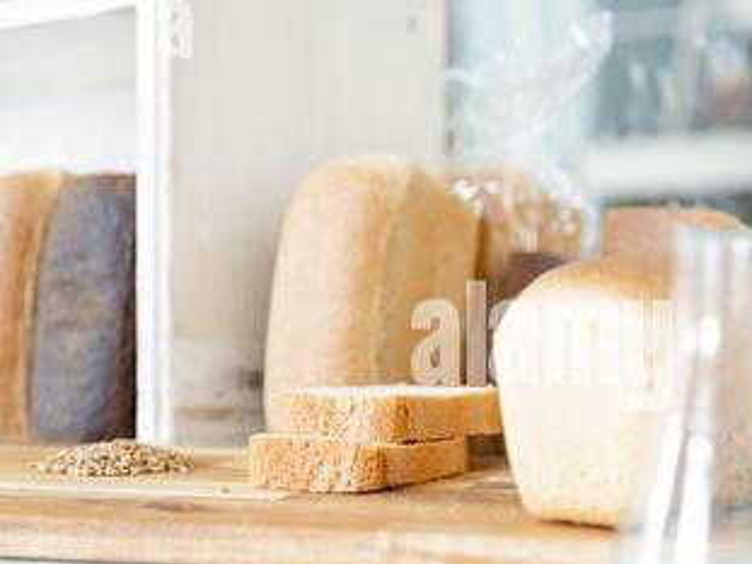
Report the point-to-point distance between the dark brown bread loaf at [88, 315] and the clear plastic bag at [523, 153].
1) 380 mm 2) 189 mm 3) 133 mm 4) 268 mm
4) 268 mm
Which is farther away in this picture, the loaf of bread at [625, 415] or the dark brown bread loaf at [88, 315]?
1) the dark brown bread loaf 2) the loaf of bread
1) the dark brown bread loaf
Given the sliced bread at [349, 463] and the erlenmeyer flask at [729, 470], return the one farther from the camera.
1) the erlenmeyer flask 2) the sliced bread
2) the sliced bread
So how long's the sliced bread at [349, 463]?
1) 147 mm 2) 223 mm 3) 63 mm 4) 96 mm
4) 96 mm
